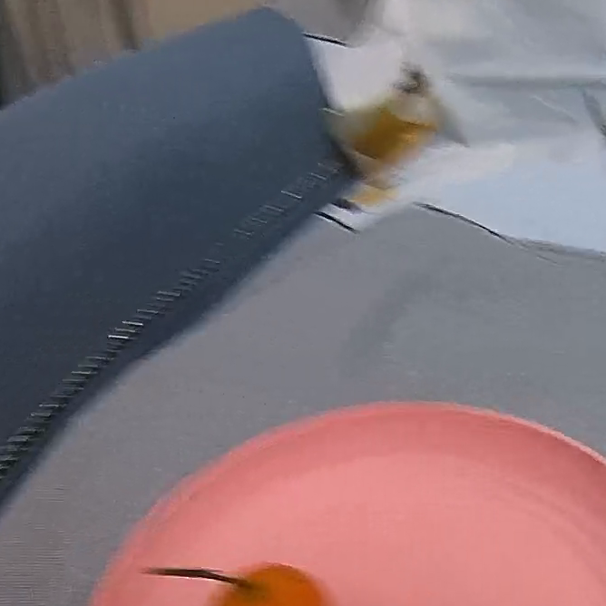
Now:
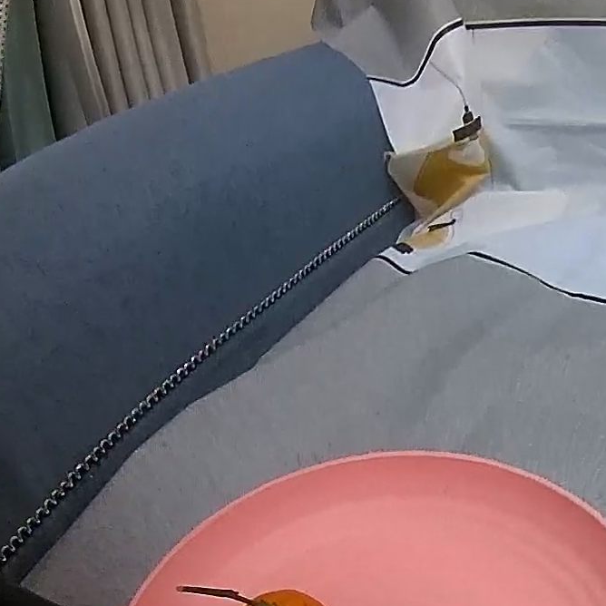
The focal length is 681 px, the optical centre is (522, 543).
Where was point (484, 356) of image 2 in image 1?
[435, 306]
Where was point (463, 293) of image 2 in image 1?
[411, 245]
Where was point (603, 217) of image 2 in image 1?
[553, 168]
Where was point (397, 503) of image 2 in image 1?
[349, 454]
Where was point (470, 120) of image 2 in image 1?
[414, 75]
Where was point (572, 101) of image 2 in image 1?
[519, 55]
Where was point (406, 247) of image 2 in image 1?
[351, 205]
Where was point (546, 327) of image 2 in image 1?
[498, 276]
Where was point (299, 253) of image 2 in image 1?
[242, 213]
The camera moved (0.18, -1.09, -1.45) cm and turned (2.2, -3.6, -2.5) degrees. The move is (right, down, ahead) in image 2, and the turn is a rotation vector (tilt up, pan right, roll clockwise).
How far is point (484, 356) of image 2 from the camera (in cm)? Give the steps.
Same point in image 1: (435, 306)
Lens distortion: too large to triangulate
Depth ≈ 36.1 cm
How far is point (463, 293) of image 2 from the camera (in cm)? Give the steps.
Same point in image 1: (411, 245)
Lens distortion: too large to triangulate
Depth ≈ 39.9 cm
